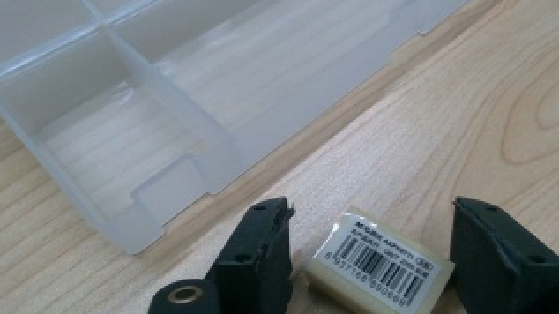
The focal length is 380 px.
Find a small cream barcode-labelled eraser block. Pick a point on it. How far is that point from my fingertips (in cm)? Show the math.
Where the fingertips would meet: at (366, 232), depth ≈ 11.4 cm
Small cream barcode-labelled eraser block: at (372, 269), depth ≈ 10.2 cm
Ahead = object depth - fingertip depth = 10.2 - 11.4 = -1.2 cm
Right of the fingertips ≈ 0.1 cm
Down from the fingertips ≈ 0.9 cm
Straight-line distance = √(ahead² + right² + down²) = √((-1.2)² + 0.1² + 0.9²) = 1.5 cm
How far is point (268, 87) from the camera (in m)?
0.145
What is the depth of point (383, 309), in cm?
9.7
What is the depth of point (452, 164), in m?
0.128
